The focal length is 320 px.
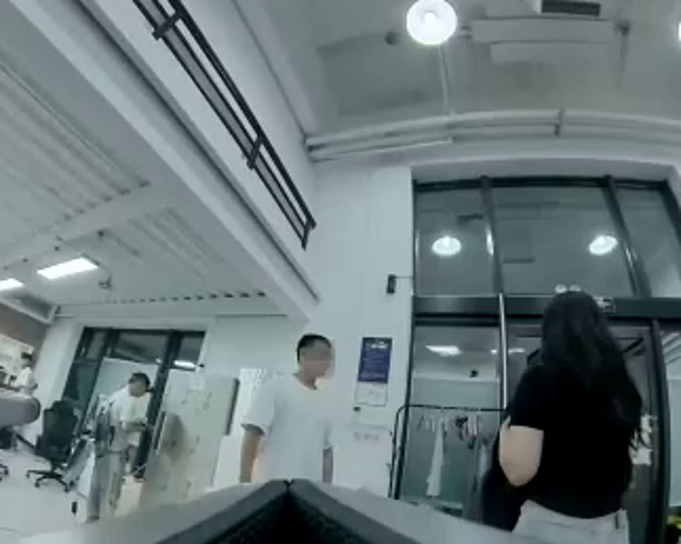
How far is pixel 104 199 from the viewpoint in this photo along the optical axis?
2.04 m

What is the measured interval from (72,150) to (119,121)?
0.80 metres

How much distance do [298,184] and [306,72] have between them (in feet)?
4.31

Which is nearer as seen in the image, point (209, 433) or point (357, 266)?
point (209, 433)

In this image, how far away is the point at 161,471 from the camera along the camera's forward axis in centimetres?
215.6

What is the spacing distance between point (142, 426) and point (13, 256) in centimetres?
240.2

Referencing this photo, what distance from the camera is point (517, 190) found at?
350.4 centimetres

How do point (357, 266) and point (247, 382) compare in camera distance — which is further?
point (357, 266)

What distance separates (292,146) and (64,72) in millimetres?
2526

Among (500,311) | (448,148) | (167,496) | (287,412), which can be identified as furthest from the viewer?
(448,148)

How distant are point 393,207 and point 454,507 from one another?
112.05 inches

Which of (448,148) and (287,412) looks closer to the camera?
(287,412)

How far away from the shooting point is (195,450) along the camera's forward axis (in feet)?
7.29

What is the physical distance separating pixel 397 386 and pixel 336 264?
137.2 cm

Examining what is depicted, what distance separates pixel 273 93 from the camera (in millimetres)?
3194

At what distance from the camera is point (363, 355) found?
2.74 metres

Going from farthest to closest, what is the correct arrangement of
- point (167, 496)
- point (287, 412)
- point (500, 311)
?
point (500, 311), point (167, 496), point (287, 412)

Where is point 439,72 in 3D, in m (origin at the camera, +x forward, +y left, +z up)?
(3.352, -1.125, 2.214)

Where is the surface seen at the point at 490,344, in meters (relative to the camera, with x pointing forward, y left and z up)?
(2.741, -1.360, -0.613)

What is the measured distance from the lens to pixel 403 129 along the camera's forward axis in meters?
3.47

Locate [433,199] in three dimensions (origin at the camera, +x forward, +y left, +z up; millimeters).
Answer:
(3678, -1059, 839)

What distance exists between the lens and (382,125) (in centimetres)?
349.0

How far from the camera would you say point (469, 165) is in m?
3.50
